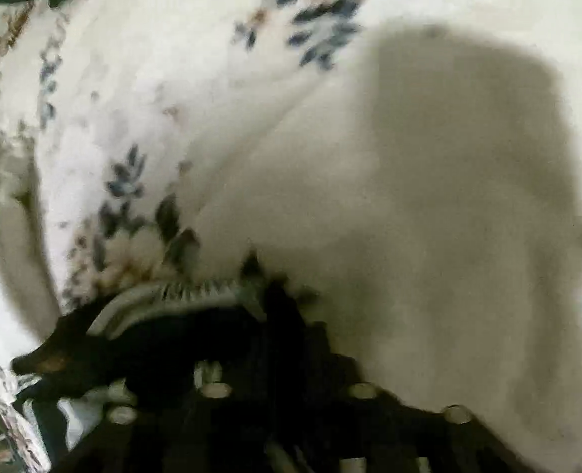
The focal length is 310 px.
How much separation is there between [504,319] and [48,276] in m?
0.34

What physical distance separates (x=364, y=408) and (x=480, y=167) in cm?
10.6

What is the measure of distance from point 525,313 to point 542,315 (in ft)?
0.03

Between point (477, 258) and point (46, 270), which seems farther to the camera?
point (46, 270)

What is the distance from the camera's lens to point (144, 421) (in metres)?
0.06

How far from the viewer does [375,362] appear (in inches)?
5.09

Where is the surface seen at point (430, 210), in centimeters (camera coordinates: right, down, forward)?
(5.9, -1.2, 12.1)

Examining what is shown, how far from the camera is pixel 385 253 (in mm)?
129

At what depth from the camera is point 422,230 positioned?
12.3 cm

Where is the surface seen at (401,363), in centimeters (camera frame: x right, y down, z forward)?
(5.1, 5.8, 12.5)

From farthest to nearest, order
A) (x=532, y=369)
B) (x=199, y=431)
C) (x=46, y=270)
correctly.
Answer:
1. (x=46, y=270)
2. (x=532, y=369)
3. (x=199, y=431)

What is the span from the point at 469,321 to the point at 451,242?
3.6 centimetres

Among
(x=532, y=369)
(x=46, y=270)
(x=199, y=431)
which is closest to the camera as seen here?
(x=199, y=431)

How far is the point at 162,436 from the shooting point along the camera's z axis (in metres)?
0.06

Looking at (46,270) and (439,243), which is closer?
(439,243)

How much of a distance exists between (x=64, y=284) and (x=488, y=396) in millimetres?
312

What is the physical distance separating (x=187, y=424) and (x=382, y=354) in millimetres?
94

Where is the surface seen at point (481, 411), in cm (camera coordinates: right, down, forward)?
(9.3, 8.4, 11.0)

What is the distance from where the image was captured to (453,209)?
11.7cm

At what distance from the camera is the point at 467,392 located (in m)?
0.11

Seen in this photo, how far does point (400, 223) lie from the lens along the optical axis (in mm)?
126

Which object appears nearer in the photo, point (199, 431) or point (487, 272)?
point (199, 431)

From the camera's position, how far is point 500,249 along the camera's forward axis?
0.363 feet
